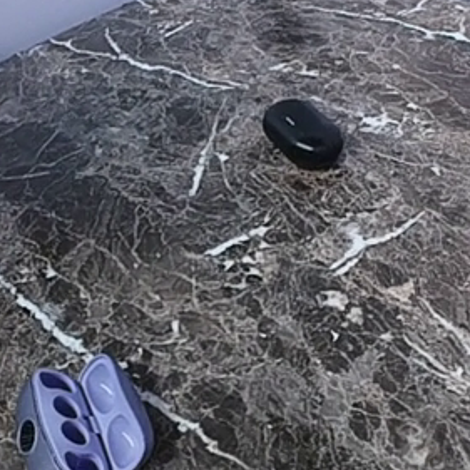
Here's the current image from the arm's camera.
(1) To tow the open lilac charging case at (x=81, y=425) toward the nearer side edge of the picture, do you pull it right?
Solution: no
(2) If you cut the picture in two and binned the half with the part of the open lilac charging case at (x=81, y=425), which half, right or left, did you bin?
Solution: left
